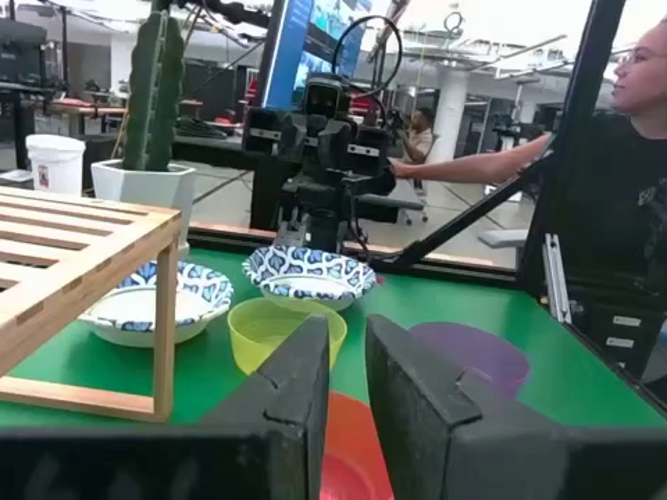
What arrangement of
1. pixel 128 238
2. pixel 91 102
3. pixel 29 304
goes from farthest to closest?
pixel 91 102, pixel 128 238, pixel 29 304

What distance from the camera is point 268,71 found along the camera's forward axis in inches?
37.28

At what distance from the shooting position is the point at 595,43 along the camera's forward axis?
69.0 cm

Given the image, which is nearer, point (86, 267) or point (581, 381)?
point (86, 267)

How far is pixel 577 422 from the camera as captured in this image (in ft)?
1.446

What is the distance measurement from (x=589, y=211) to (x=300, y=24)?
0.710m

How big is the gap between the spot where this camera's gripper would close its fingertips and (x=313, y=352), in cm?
2.9

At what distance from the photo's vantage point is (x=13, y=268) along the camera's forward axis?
0.181 m

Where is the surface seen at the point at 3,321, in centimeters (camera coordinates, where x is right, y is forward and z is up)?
(-11.0, 14.2, -2.4)

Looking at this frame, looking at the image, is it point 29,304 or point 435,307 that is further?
point 435,307

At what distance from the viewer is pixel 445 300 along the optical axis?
703 mm

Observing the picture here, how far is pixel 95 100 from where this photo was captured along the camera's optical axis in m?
4.749

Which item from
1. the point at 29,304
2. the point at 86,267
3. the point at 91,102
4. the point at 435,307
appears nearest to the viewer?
the point at 29,304

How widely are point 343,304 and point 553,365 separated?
0.855 feet

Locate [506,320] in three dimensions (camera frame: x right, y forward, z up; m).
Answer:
(0.250, 0.667, -0.102)

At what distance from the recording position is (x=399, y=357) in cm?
8.1

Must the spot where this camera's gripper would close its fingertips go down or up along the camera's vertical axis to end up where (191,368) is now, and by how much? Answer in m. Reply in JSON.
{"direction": "down", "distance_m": 0.095}

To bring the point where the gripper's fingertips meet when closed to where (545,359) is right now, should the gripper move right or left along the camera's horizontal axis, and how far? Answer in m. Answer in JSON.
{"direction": "right", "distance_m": 0.257}

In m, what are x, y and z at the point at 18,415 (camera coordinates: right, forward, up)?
(-0.239, 0.324, -0.126)

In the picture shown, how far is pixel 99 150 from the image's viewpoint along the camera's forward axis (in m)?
4.398

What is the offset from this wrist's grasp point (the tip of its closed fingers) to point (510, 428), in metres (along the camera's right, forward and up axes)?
(0.019, -0.052, -0.002)

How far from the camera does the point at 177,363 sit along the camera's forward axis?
431mm

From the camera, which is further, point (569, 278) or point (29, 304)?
point (569, 278)

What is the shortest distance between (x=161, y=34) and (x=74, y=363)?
446 mm

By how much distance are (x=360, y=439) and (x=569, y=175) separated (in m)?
0.608

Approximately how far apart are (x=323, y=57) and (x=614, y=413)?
1024 millimetres

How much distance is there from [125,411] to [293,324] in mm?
207
